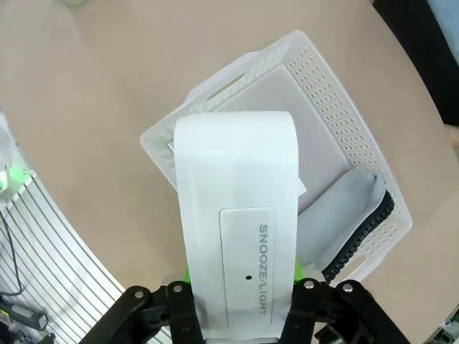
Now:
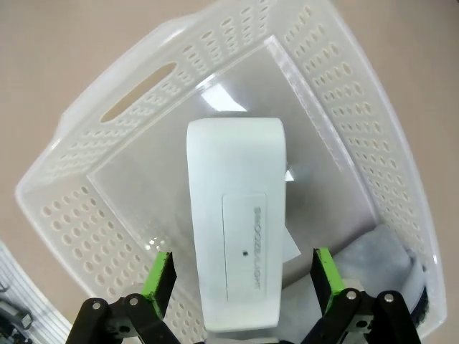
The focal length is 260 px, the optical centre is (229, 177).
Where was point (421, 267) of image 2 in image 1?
[382, 180]
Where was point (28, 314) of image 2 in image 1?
[44, 315]
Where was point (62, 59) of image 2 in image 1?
[145, 68]
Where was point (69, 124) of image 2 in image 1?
[192, 97]
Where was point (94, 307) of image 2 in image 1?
on the gripper
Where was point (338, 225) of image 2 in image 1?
[326, 171]
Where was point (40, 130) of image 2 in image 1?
[124, 116]
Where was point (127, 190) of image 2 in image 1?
hidden
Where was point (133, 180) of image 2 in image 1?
hidden
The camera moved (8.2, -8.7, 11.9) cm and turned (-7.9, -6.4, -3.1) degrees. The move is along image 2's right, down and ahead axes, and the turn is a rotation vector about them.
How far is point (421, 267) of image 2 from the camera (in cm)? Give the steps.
Same point in image 1: (382, 180)
Lens distortion: too large to triangulate
Estimated depth ≈ 14.1 cm
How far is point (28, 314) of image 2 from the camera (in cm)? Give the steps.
Same point in image 1: (44, 315)
Lens distortion: too large to triangulate
Estimated depth ≈ 42.6 cm
